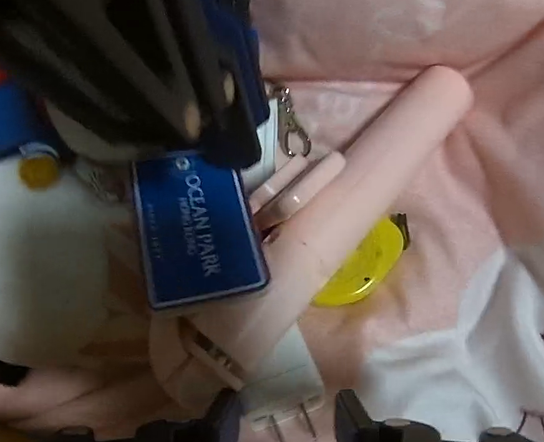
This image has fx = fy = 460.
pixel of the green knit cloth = Not found.
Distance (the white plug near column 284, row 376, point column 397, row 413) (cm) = 5
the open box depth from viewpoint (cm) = Open box not visible.
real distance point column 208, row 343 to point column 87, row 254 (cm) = 5
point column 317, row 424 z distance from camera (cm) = 16
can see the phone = No.
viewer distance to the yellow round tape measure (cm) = 18
